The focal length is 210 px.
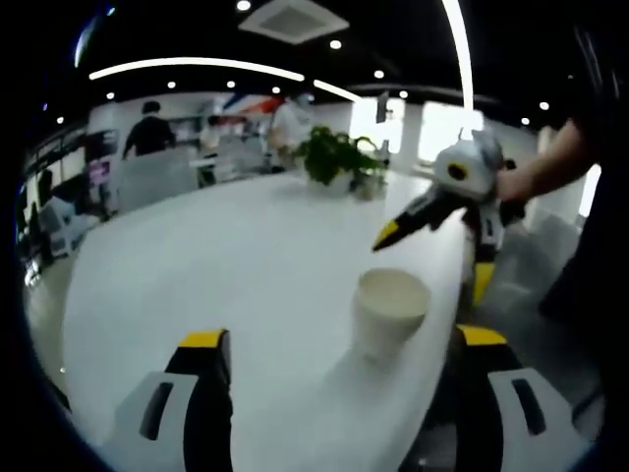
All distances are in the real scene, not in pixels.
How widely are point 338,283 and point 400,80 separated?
5.124 meters

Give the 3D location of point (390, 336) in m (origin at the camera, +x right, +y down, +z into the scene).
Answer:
(0.047, 0.082, 0.166)

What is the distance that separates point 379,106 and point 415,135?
313.1 cm

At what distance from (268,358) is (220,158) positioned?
2.756 metres

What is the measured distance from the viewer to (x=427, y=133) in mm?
4285

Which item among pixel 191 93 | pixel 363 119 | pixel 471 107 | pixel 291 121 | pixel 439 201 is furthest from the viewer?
pixel 363 119

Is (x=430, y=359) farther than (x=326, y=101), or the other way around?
(x=326, y=101)

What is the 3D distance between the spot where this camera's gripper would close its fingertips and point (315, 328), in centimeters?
16.1

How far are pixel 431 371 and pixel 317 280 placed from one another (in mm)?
239

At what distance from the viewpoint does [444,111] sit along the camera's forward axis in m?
3.859

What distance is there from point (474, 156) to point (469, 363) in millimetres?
198

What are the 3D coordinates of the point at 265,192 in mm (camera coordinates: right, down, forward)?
(-322, -226, 892)

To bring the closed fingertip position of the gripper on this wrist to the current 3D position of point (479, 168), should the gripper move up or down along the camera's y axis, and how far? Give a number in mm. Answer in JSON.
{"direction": "up", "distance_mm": 128}

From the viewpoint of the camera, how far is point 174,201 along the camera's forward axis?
751 millimetres

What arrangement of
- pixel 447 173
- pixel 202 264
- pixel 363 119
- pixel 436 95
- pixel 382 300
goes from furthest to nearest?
pixel 363 119
pixel 436 95
pixel 202 264
pixel 447 173
pixel 382 300

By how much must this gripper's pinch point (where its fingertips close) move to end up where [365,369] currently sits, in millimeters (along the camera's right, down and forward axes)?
(36, 100, 90)

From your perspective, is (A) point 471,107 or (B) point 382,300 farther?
(A) point 471,107

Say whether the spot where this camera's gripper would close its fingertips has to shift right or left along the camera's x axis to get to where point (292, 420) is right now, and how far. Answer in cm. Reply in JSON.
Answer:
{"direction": "left", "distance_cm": 4.2}

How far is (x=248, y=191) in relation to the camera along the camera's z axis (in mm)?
904

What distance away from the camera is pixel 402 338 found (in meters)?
0.169

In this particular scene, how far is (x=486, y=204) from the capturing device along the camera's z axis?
208mm

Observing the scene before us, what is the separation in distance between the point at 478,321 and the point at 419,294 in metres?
0.182

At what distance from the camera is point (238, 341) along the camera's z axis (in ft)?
0.751

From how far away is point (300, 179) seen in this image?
3.949 ft

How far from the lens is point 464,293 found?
1.147 ft

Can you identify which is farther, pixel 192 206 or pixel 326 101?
pixel 326 101

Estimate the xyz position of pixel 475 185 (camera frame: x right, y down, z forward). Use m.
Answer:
(0.153, -0.063, 0.190)
